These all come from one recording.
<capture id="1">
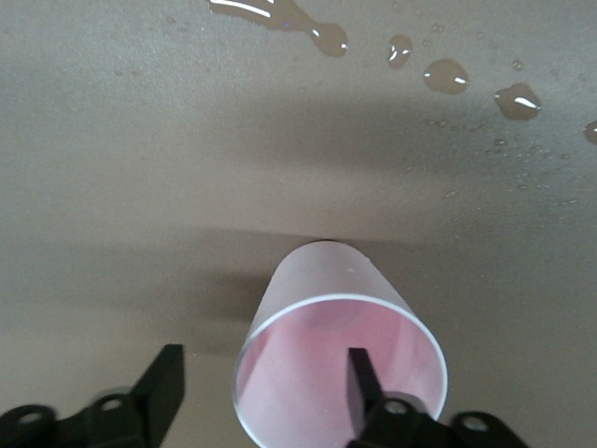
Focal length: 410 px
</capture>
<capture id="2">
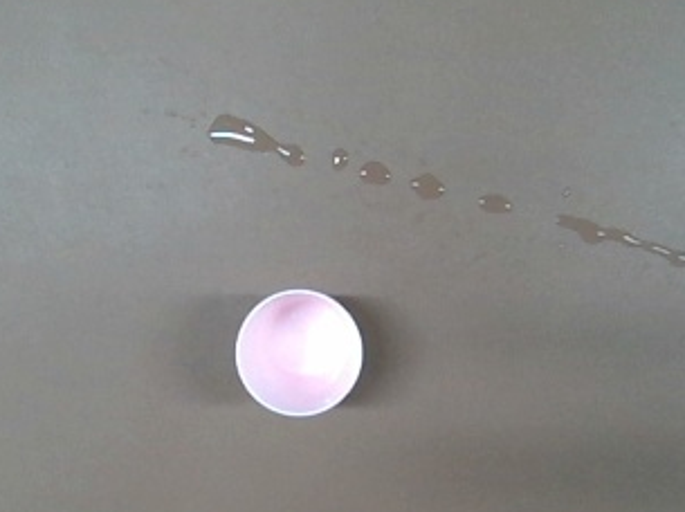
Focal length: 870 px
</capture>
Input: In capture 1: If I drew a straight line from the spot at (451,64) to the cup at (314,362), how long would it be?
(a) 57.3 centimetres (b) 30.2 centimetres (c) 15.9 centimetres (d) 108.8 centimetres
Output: c
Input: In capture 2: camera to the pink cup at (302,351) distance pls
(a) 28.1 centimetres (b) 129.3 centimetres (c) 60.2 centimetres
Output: c
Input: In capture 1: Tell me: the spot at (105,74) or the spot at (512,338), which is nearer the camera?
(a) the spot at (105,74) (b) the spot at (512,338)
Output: a
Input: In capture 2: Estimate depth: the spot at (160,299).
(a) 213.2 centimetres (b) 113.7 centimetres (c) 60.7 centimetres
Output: c
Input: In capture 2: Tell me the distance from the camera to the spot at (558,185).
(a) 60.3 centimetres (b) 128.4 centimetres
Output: a
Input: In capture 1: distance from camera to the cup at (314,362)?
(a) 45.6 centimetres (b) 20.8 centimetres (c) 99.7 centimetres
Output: b
